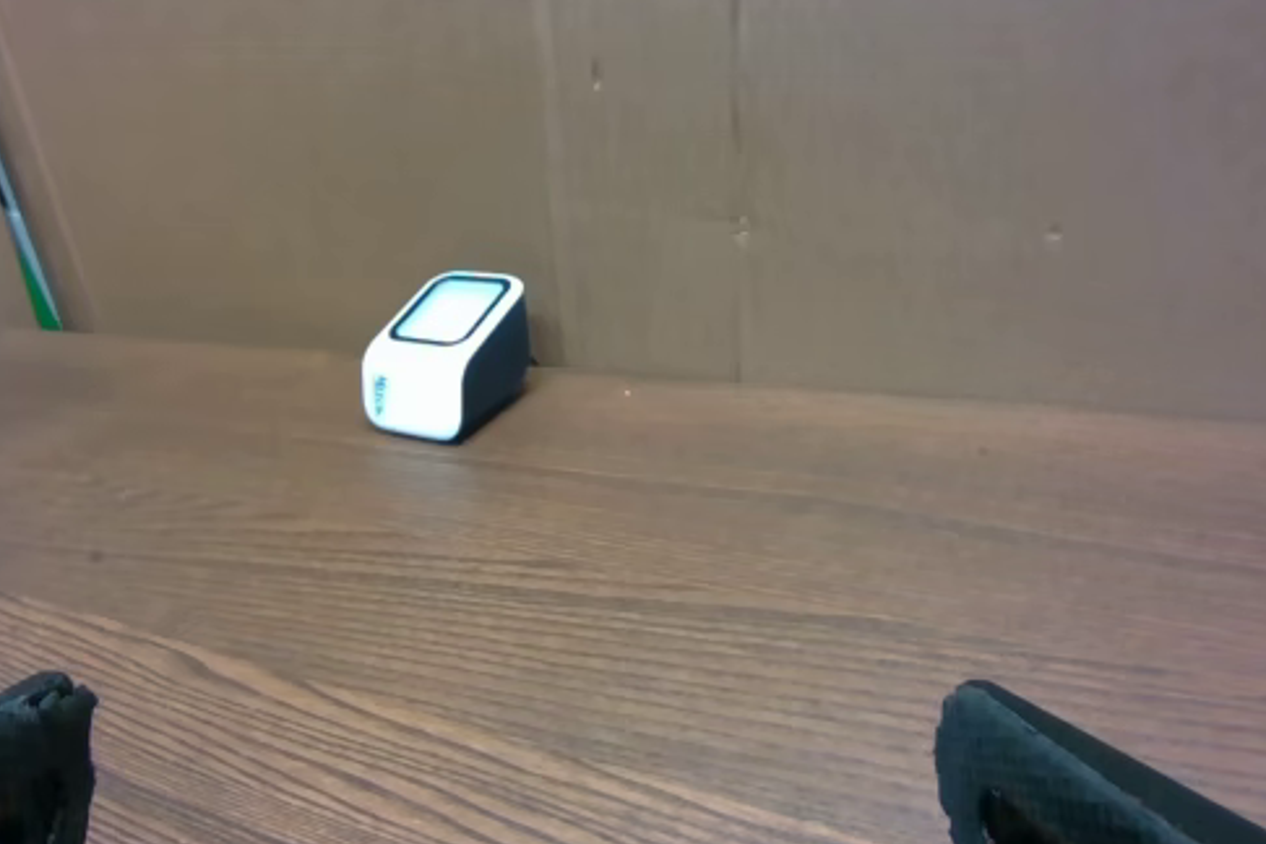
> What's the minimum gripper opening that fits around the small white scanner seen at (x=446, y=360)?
0.123 m
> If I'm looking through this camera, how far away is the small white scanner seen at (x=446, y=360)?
0.582 m
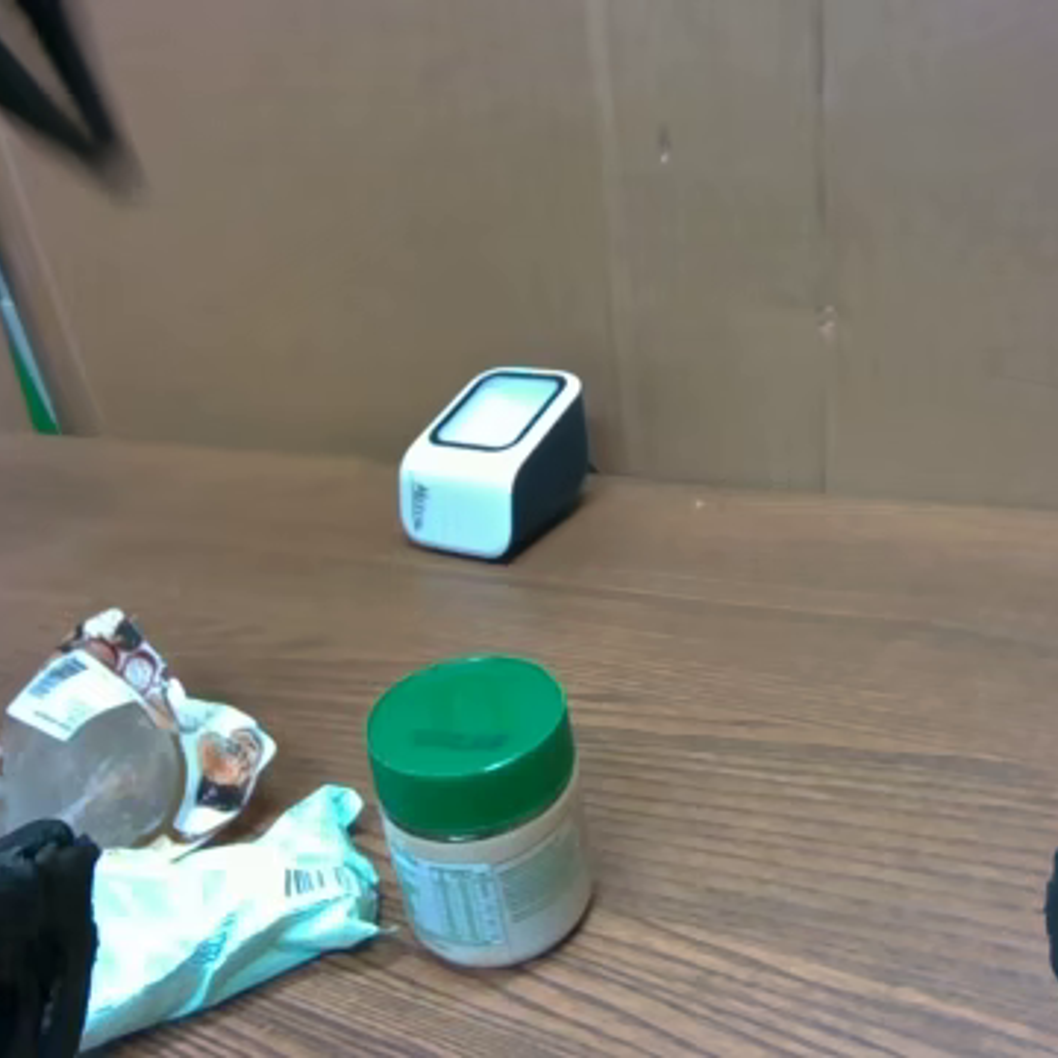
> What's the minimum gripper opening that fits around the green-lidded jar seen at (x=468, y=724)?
0.061 m
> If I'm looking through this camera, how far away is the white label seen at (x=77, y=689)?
0.409 m
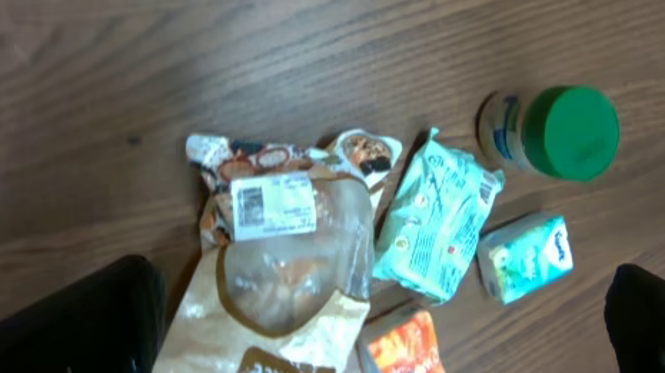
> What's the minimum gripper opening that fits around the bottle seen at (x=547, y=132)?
0.060 m
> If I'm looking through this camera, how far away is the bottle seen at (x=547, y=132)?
0.306 m
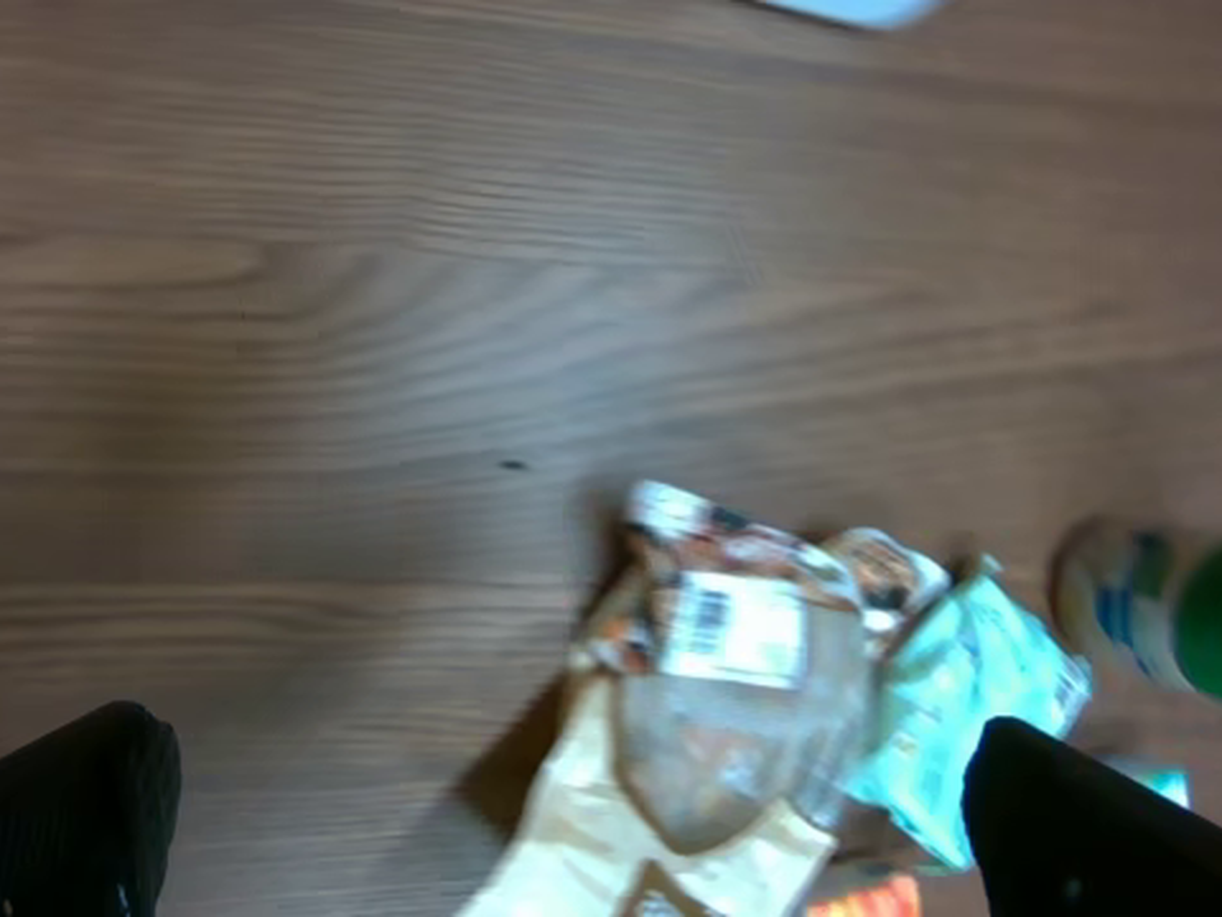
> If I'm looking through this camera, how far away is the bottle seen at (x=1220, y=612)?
0.299 m
